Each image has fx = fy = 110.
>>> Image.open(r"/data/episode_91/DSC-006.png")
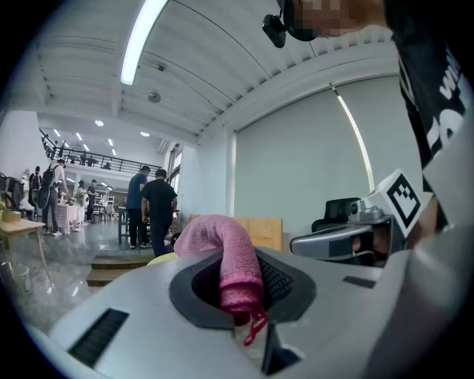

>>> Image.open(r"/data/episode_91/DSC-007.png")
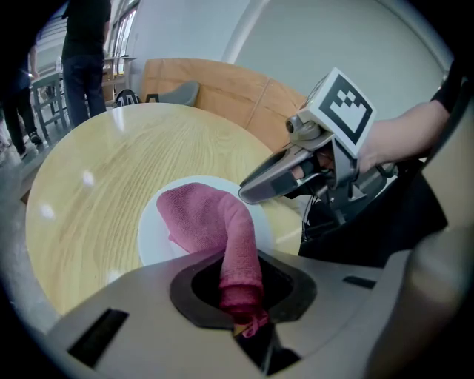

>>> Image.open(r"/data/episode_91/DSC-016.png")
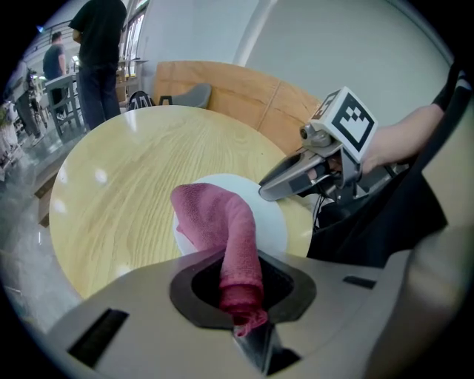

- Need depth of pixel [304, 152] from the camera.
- roughly 0.16 m
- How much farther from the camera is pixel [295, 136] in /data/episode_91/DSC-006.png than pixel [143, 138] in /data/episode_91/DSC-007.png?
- 1.10 m
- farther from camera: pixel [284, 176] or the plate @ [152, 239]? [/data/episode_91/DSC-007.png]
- pixel [284, 176]
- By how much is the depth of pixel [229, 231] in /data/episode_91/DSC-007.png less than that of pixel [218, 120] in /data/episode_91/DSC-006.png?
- 1.91 m
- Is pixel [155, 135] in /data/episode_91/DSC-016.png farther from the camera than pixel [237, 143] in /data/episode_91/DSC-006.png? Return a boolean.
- false
